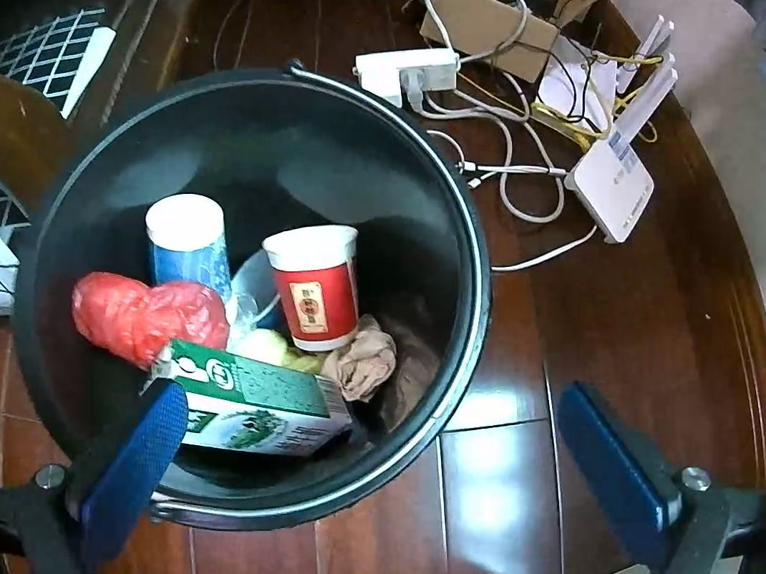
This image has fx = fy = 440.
### Which is further into the scene, the dark bin or the green packet?
The dark bin.

### Does the red paper cup fit in 3.9 in of space side to side?
Yes.

### What's the camera's distance to the red paper cup? Answer in inches.
11.7 in.

### Roughly how long would you say the red paper cup is? Answer in inches.
3.6 in.

